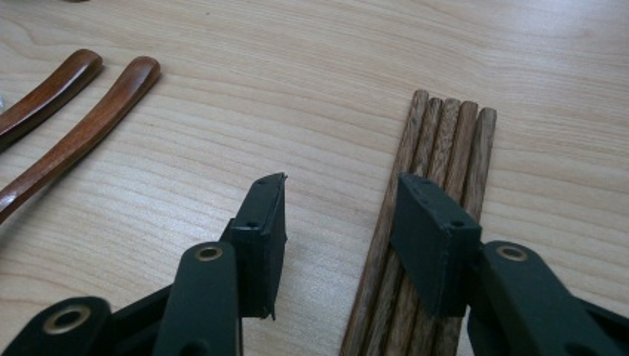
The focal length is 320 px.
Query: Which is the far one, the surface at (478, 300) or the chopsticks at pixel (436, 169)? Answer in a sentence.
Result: As for the surface at (478, 300) and the chopsticks at pixel (436, 169), the farther away is the chopsticks at pixel (436, 169).
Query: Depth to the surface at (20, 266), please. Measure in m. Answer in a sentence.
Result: Measured from the camera, the surface at (20, 266) is 0.114 m away.
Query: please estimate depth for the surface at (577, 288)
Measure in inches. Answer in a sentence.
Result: Along the camera's viewing axis, the surface at (577, 288) is 4.2 in out.
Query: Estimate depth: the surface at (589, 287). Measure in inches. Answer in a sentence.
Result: The distance between the lens and the surface at (589, 287) is 4.2 in.
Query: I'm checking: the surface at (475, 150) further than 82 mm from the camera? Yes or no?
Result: Yes
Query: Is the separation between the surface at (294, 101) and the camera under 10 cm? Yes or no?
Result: No
